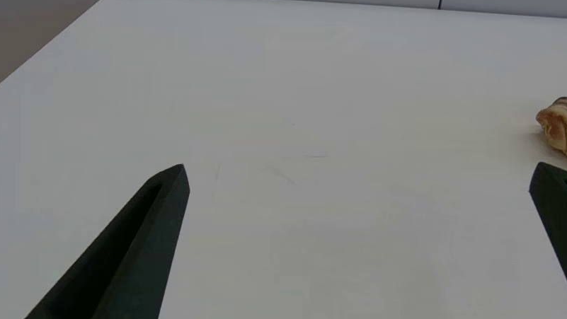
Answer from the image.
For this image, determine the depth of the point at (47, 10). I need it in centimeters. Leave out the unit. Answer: 66.2
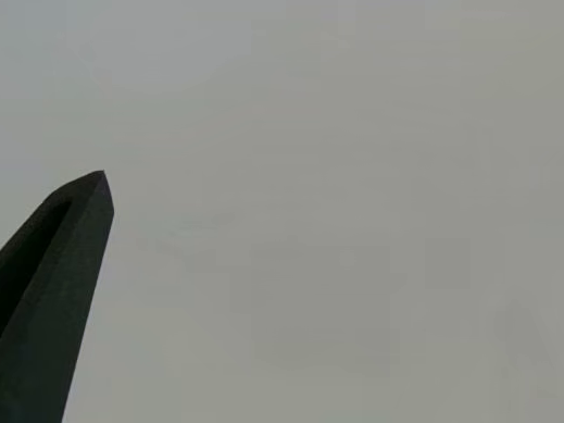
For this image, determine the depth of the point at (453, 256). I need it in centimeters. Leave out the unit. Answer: 34.5
